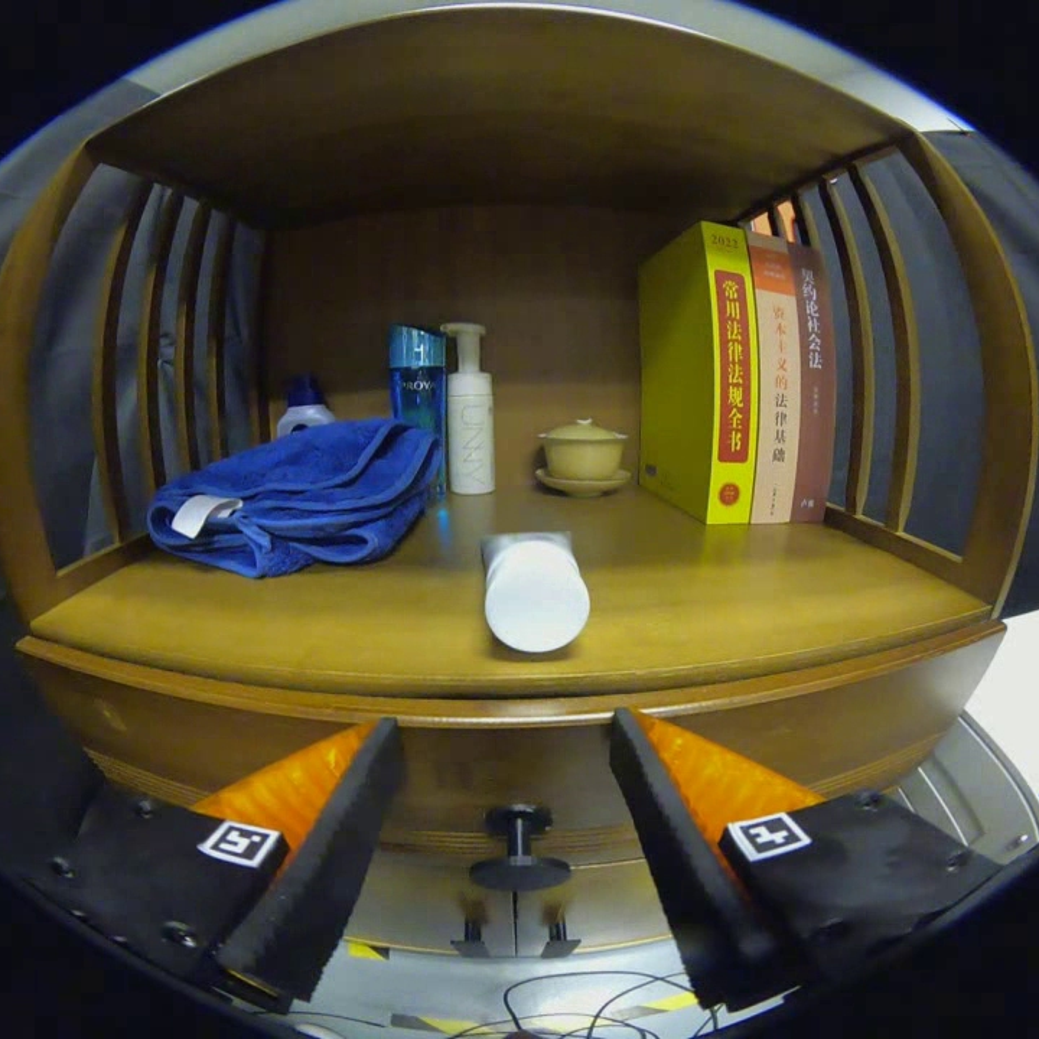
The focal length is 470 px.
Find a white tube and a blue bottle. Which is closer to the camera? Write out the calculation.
White tube: at (536, 589), depth ≈ 17.5 cm
Blue bottle: at (416, 377), depth ≈ 41.4 cm
Depths: 17.5 < 41.4
Closer: white tube
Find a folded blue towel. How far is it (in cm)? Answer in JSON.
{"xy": [302, 495], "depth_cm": 26.8}
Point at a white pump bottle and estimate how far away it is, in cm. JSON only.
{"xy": [469, 413], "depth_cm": 45.4}
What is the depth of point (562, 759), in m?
0.151
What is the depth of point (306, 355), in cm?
47.1
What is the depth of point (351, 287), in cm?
44.7
